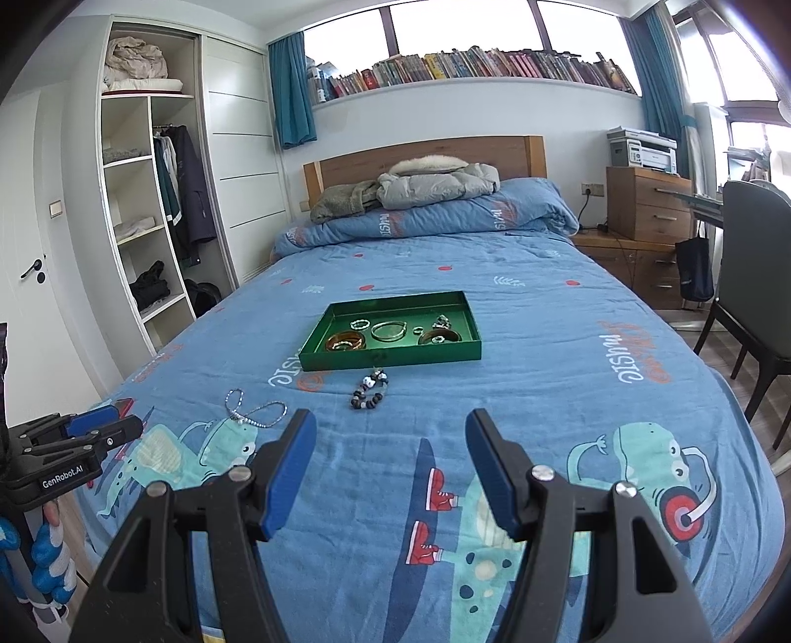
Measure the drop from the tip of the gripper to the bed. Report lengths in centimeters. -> The fingertips are 18.7 cm off the bed.
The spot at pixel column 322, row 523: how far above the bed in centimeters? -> The spot at pixel column 322, row 523 is 0.0 cm above the bed.
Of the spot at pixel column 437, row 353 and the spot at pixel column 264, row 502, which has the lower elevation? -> The one that's lower is the spot at pixel column 437, row 353.
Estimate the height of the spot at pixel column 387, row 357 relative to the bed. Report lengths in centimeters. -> Relative to the bed, the height of the spot at pixel column 387, row 357 is 2.1 cm.
